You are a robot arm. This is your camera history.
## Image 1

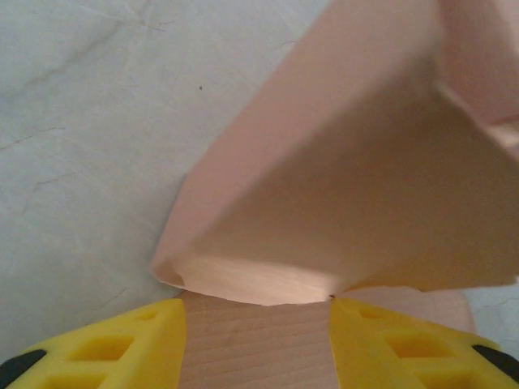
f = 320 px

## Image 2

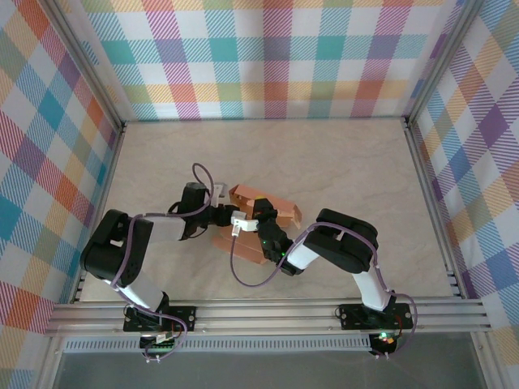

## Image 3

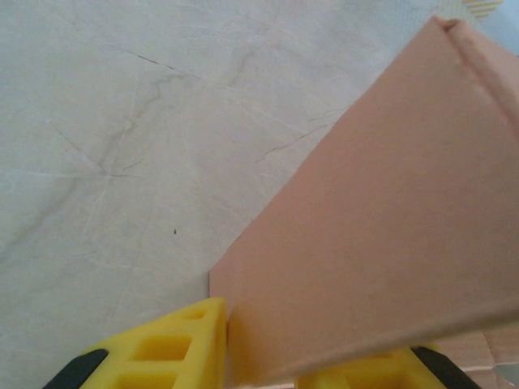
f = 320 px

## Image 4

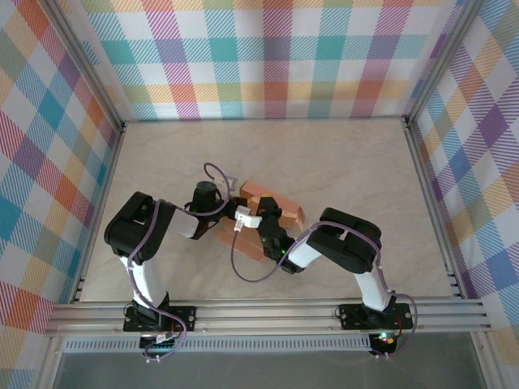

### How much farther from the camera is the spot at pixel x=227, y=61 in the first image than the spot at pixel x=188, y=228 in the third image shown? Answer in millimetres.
26

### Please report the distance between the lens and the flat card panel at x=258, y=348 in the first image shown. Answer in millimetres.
119

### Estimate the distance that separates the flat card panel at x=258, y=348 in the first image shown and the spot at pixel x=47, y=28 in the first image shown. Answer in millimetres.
137

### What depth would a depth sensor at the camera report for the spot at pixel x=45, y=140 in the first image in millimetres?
100

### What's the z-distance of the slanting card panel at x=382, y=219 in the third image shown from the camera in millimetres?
55

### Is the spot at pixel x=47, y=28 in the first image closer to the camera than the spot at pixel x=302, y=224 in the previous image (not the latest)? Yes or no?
no

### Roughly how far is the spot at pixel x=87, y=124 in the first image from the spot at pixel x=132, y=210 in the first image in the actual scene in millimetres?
33

